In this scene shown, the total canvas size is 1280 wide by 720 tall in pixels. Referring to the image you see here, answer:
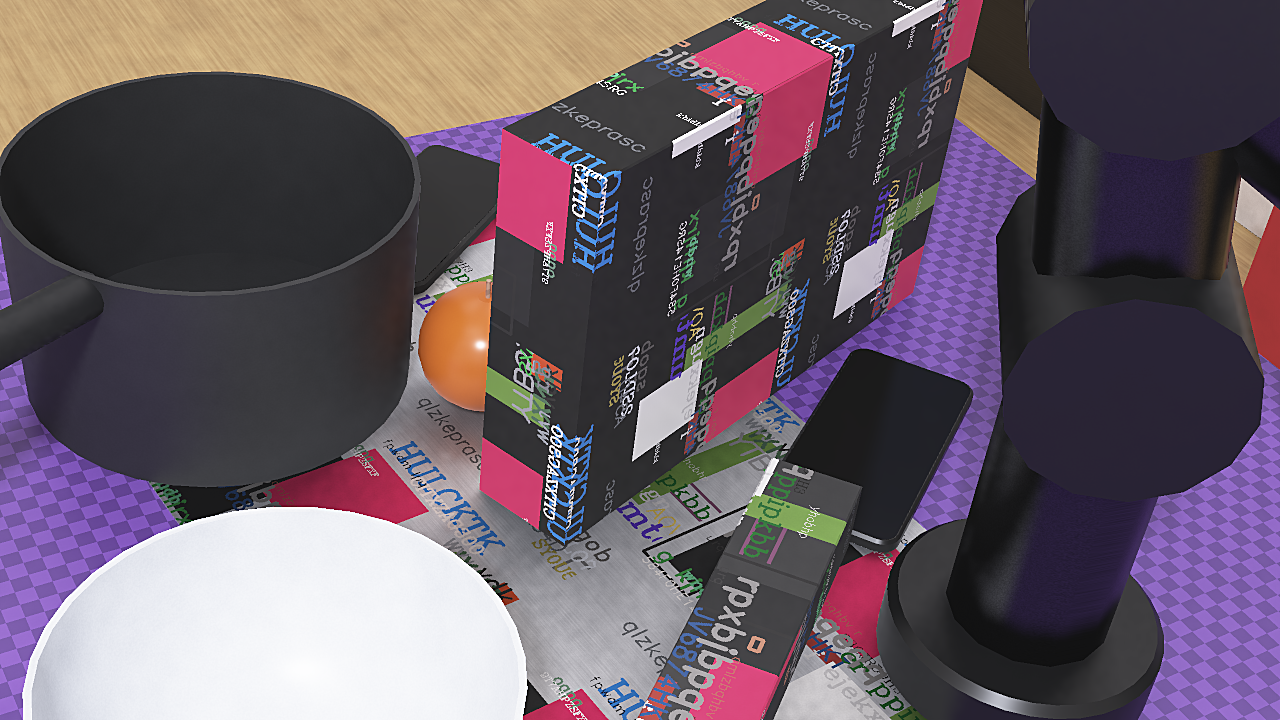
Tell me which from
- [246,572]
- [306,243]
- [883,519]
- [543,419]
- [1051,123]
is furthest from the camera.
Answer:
[306,243]

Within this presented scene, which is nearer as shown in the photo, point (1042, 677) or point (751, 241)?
point (1042, 677)

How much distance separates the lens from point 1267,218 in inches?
101.57

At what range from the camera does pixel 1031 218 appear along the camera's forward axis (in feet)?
2.332

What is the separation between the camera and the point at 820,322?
0.959 meters

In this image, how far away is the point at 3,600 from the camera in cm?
78.5

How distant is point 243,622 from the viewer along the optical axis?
29.31 inches

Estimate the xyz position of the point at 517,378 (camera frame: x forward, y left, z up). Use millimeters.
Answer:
(813, 56, -8)

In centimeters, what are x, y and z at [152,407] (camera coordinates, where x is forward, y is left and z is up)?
(82.3, 22.4, -2.2)

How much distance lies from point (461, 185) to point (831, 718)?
0.435m

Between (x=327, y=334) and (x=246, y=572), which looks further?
(x=327, y=334)

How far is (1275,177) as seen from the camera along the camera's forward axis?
0.628 meters

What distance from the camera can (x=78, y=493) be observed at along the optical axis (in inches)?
33.19

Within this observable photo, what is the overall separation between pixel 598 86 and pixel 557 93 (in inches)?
77.73

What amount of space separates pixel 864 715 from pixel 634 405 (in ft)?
0.577

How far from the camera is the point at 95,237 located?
950 mm

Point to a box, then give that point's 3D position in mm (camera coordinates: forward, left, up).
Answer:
(705, 238), at (813, -30, 55)

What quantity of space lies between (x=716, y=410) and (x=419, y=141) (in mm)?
324
